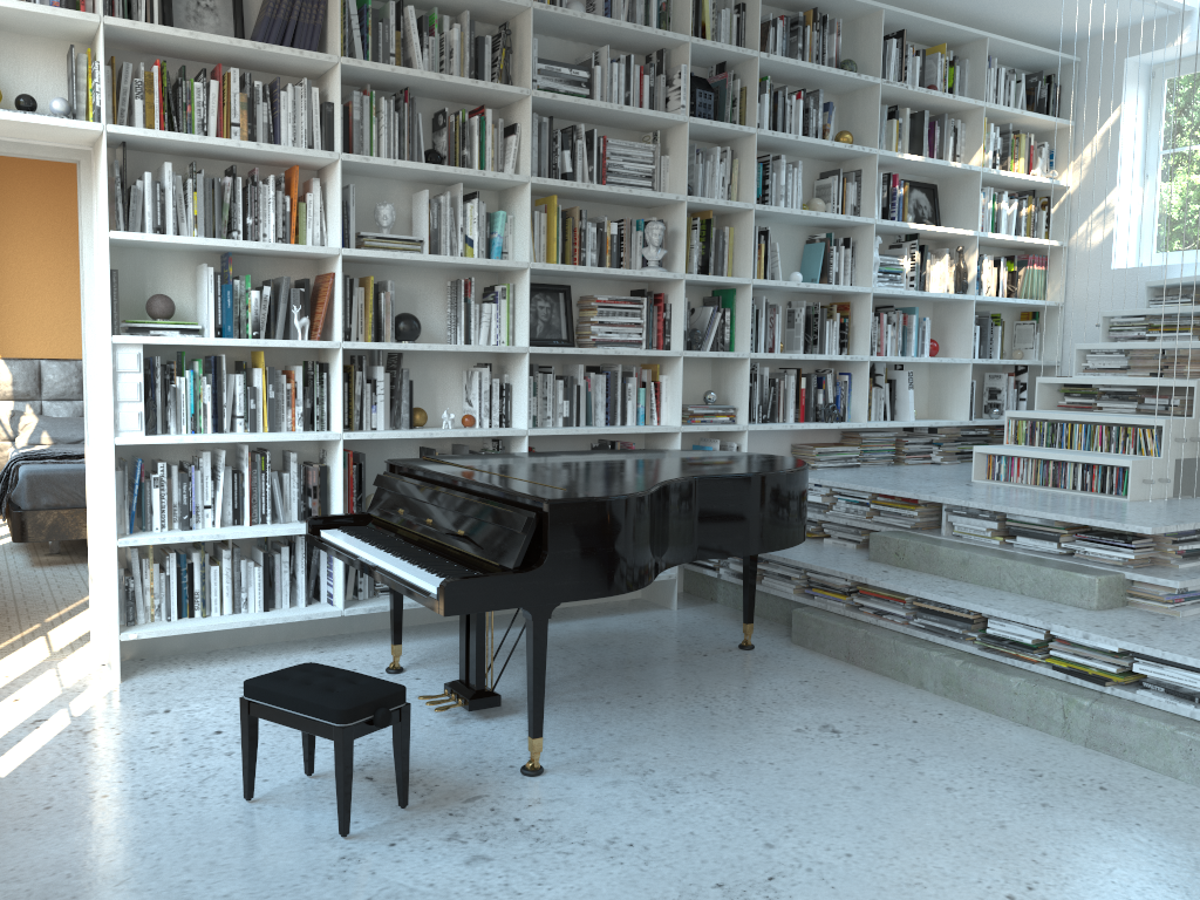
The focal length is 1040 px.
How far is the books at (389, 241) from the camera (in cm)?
441.9
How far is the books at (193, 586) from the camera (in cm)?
413.7
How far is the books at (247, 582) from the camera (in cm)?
422.9
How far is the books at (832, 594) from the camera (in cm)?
457.6
